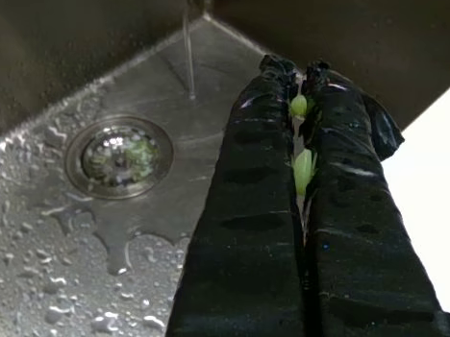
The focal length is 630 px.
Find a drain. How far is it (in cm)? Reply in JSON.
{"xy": [120, 152], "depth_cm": 67.1}
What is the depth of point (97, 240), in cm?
59.9
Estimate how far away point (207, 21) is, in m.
0.80
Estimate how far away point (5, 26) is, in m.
0.61
